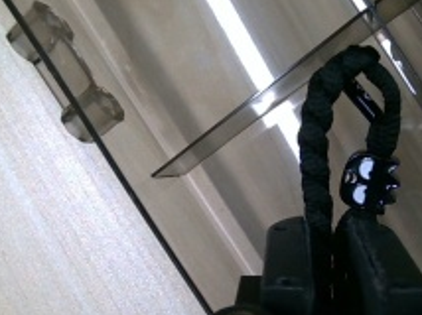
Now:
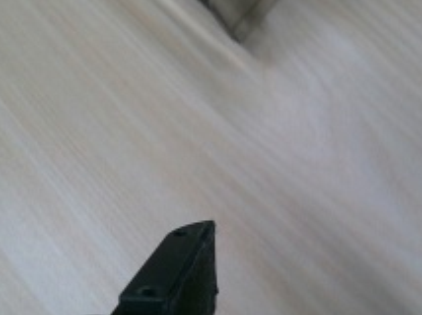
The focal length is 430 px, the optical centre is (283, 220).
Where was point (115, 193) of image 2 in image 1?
out of view
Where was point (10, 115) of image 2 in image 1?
out of view
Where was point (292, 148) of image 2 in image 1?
out of view
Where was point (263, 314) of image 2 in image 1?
out of view
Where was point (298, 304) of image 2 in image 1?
out of view
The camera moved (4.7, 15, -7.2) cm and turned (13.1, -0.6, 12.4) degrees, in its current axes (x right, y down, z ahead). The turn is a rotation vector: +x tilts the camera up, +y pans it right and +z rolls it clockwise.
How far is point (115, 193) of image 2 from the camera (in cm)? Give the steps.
In image 1: out of view, so can't triangulate
Depth ≈ 18.5 cm
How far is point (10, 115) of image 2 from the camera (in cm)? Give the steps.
In image 1: out of view, so can't triangulate
Depth ≈ 19.5 cm
